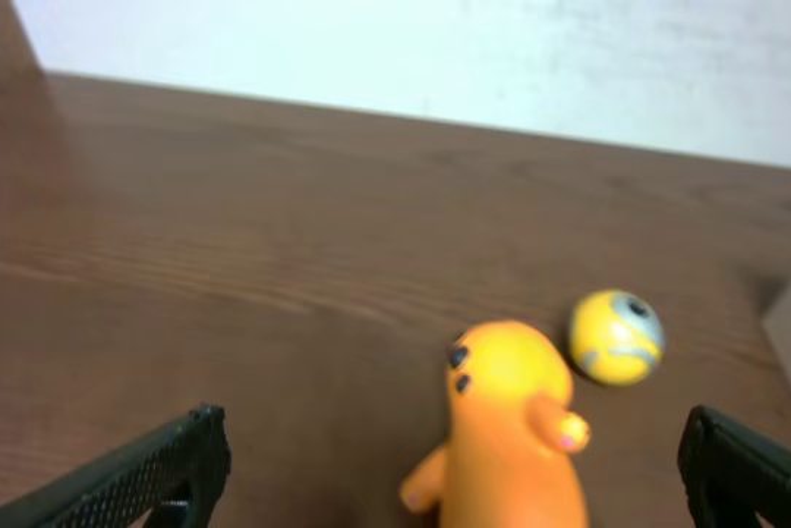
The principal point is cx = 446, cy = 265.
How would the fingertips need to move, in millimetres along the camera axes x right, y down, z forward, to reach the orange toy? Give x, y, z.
(22, 54, 101)
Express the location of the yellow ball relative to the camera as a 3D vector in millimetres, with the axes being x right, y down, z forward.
(98, 42, 275)
